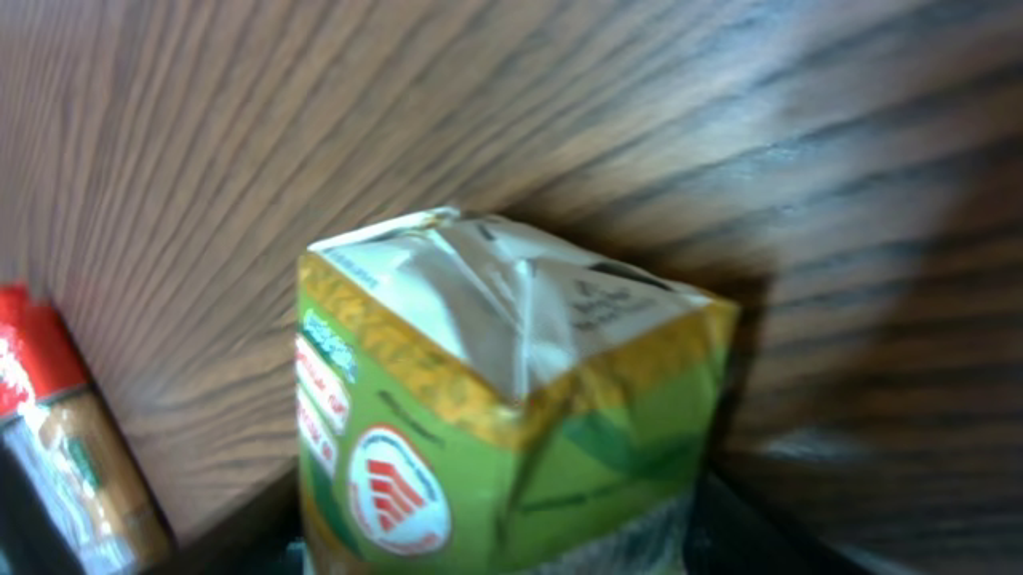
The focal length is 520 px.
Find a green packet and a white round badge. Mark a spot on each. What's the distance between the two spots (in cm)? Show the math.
Green packet: pixel (509, 364), depth ≈ 5.9 cm
White round badge: pixel (400, 508), depth ≈ 6.3 cm
Difference in the image plane ≈ 2.2 cm
Depth difference = 6.3 − 5.9 = 0.4 cm
Straight-line distance = √(difference in the image plane² + depth difference²) = √(2.2² + 0.4²) = 2.2 cm
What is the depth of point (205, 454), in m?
0.233
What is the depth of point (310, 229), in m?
0.142
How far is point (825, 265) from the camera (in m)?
0.077
